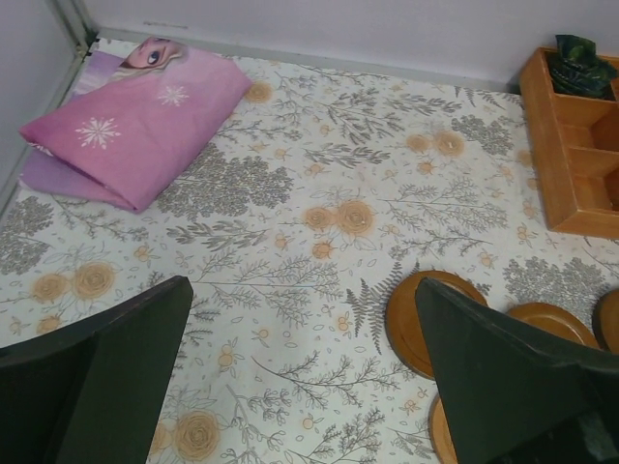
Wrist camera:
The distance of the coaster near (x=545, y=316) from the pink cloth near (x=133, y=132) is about 47.0 centimetres.
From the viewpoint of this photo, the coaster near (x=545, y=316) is 37.9 centimetres away.
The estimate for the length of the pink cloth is 23.3 centimetres.
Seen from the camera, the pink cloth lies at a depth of 40.0 centimetres.
